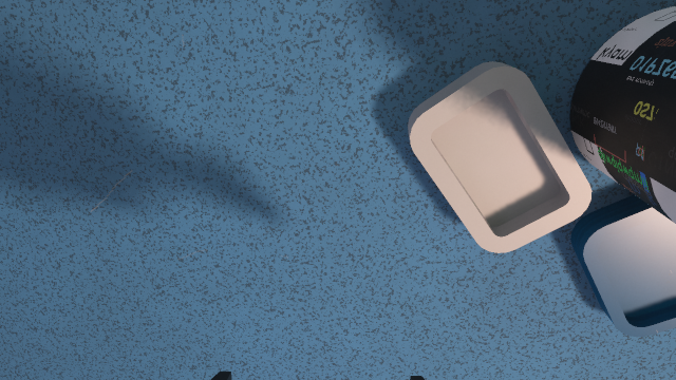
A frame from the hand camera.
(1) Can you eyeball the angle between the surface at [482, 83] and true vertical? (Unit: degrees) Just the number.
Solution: 90
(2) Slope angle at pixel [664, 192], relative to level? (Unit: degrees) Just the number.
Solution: 90
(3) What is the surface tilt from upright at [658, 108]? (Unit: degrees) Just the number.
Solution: 0
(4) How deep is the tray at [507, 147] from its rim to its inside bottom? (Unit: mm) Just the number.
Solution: 10
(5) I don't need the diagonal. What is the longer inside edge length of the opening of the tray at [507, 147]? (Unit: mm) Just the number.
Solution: 63
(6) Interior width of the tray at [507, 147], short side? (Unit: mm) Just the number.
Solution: 36
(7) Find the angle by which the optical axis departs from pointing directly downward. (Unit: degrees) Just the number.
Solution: 24
